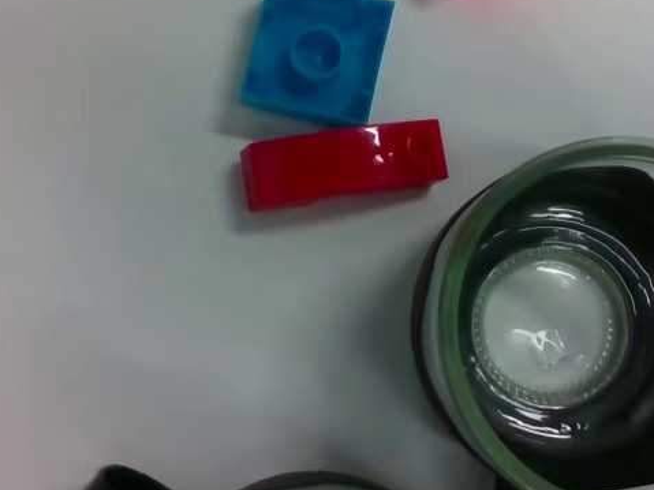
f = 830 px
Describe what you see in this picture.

A blue block and a red block sit close together near a round glass container with a green rim, with parts of dark objects showing at the bottom edge.

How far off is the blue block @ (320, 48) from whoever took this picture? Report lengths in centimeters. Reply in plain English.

The blue block @ (320, 48) is at a depth of 20.5cm.

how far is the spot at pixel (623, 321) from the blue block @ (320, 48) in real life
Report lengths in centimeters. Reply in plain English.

Measured in 3D, the distance from the blue block @ (320, 48) to the spot at pixel (623, 321) is 10.1cm.

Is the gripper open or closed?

It isn't possible to tell, because no gripper can be clearly made out in the photo.

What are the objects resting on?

a pale, smooth surface

